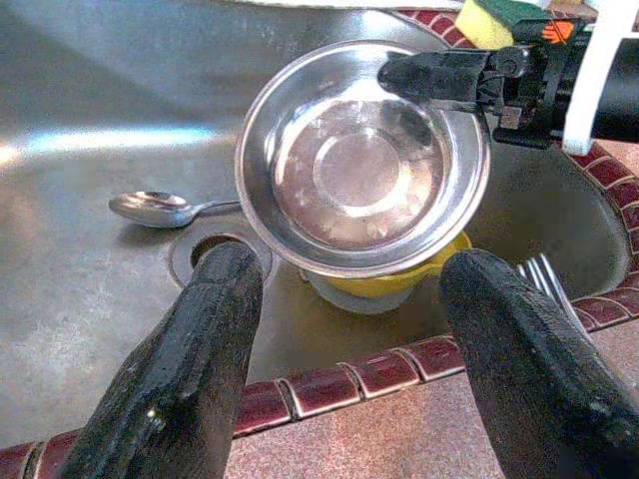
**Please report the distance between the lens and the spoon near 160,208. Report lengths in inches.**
13.4 inches

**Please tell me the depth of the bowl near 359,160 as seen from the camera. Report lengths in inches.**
10.2 inches

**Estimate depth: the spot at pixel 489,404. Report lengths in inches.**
3.1 inches

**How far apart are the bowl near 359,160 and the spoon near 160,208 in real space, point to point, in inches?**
7.2 inches

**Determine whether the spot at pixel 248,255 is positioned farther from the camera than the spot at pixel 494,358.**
yep

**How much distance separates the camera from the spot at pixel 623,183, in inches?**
9.3 inches

